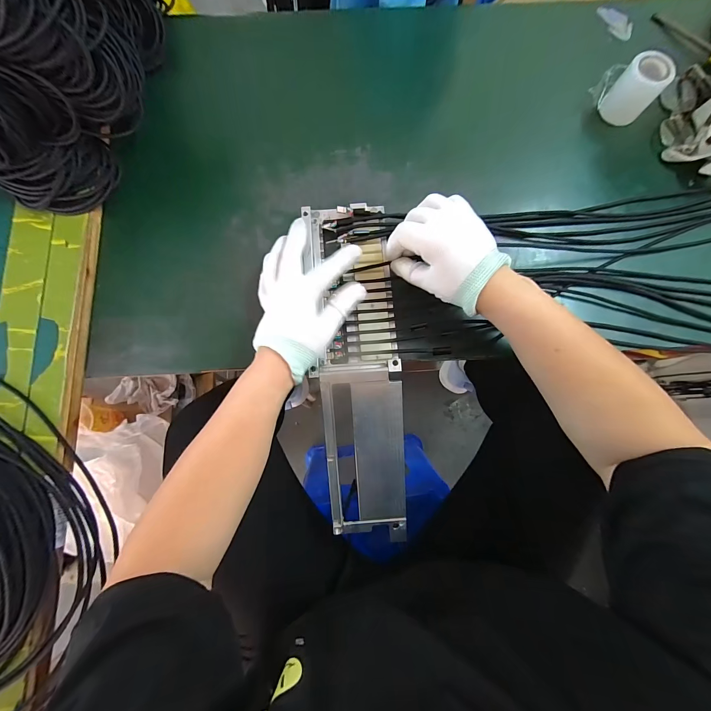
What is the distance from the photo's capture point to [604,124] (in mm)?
418

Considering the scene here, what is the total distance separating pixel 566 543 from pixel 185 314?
18.05 inches

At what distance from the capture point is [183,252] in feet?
1.23

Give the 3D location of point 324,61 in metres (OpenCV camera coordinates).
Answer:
(-0.055, -0.519, 0.549)

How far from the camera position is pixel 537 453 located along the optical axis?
33.1cm

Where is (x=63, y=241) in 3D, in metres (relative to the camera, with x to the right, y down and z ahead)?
(-0.336, -0.131, 0.357)

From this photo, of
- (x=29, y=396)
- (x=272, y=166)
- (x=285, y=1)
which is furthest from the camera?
(x=285, y=1)

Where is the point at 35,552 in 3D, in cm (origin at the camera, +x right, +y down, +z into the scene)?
(-28.6, 17.6, 27.7)

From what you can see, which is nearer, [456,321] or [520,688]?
[520,688]

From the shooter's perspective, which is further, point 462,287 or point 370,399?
point 370,399

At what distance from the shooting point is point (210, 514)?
0.27 m

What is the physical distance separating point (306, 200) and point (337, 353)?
0.659 feet

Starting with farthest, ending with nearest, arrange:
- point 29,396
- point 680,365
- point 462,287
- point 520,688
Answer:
point 680,365
point 29,396
point 462,287
point 520,688

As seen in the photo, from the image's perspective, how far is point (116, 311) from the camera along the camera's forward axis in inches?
13.91

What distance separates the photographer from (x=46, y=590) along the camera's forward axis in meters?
0.28

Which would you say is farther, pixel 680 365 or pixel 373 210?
pixel 680 365

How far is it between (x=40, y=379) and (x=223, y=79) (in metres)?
0.52

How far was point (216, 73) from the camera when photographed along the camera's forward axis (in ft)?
1.63

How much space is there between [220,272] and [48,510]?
0.29m

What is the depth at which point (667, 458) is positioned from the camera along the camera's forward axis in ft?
0.80

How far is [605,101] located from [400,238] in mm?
368

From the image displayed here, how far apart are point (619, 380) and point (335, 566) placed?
367mm

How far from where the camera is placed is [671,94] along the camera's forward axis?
1.452 ft
